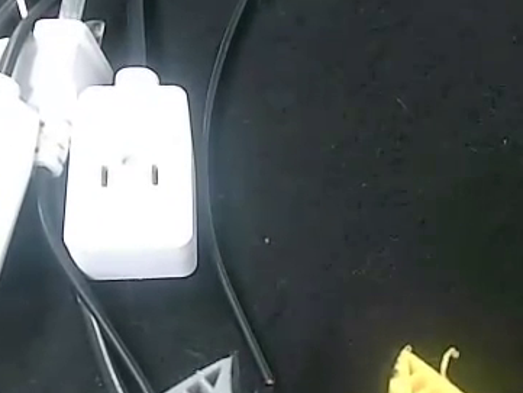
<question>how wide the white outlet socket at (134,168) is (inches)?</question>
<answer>around 1.2 in</answer>
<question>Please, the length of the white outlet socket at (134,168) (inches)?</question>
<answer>around 2.3 in</answer>
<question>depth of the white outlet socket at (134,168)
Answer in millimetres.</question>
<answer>around 164 mm</answer>
